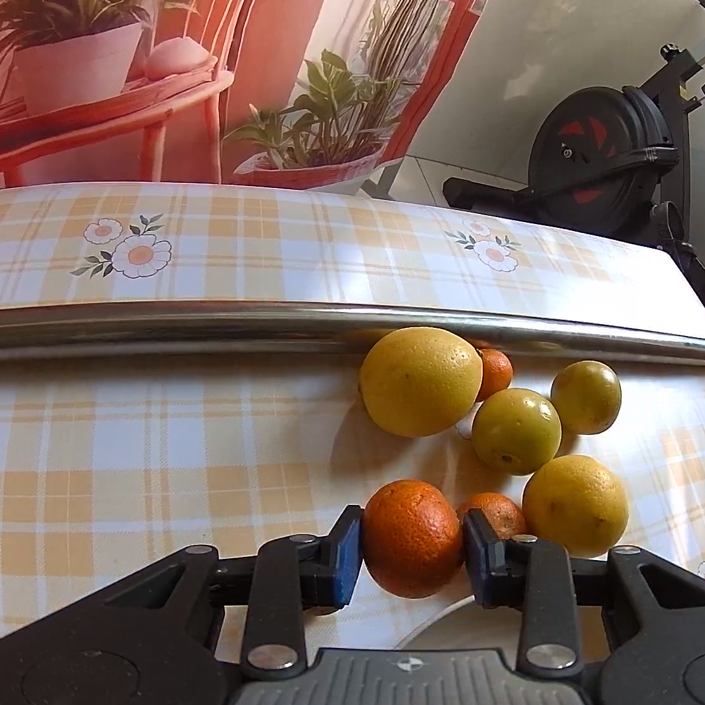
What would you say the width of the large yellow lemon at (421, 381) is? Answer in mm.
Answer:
57 mm
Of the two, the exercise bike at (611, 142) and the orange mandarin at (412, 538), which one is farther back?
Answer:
the exercise bike
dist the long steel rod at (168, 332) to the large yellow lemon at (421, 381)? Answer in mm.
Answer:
123 mm
